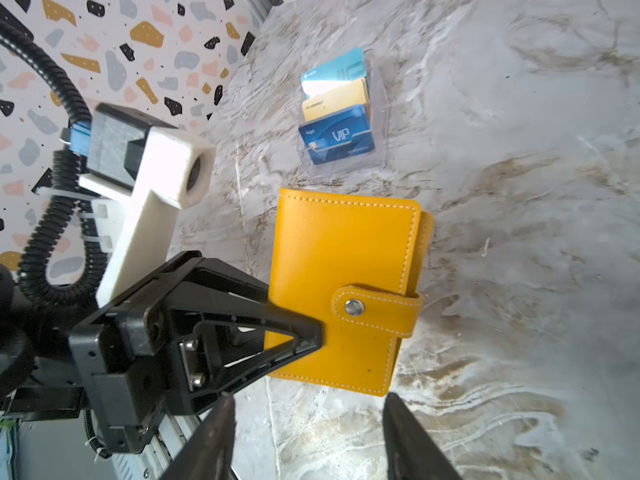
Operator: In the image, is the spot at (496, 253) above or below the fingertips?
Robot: The spot at (496, 253) appears above the fingertips in the image.
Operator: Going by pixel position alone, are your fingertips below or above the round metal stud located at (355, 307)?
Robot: In the 2D image, the fingertips are below the round metal stud located at (355, 307).
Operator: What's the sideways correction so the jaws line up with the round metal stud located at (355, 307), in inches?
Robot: Should be 1.0in right.
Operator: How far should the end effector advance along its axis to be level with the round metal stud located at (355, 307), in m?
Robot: It's 0.054m.
